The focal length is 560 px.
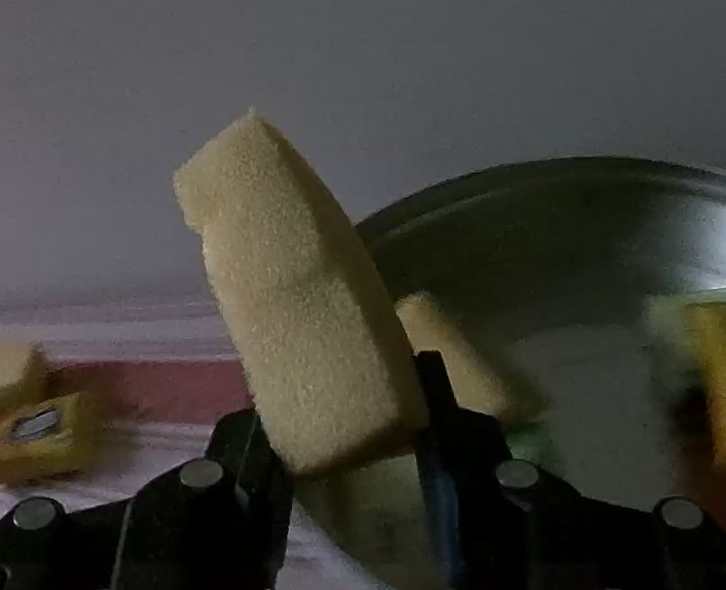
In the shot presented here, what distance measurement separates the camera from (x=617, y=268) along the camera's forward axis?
0.28 metres

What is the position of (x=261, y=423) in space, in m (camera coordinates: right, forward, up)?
(-0.018, 0.095, -0.023)

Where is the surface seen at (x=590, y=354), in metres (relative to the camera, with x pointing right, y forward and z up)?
(0.110, 0.254, -0.031)

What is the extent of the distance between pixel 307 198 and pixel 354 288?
20 mm

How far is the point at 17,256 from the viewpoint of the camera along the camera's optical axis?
0.45 m

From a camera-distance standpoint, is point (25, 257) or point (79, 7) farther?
point (25, 257)

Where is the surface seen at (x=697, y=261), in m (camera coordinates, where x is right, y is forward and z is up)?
(0.183, 0.263, 0.013)

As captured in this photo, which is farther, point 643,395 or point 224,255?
point 643,395

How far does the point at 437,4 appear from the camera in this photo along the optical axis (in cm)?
29.4

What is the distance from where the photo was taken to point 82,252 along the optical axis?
1.434ft

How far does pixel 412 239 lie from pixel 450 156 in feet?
0.39

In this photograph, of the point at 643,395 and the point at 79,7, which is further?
the point at 79,7

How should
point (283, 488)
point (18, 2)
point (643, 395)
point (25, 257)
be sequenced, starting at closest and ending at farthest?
point (283, 488) → point (643, 395) → point (18, 2) → point (25, 257)

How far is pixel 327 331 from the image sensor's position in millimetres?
93

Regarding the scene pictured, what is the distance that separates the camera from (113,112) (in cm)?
35.8

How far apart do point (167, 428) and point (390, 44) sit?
0.26m

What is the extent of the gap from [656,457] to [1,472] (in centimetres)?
32.2

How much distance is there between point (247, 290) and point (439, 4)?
26.8 cm

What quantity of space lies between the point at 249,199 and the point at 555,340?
0.20m

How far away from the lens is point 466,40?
12.07 inches

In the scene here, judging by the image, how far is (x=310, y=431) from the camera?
0.09 metres

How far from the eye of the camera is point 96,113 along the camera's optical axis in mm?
360

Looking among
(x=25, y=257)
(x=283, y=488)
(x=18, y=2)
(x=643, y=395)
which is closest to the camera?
(x=283, y=488)
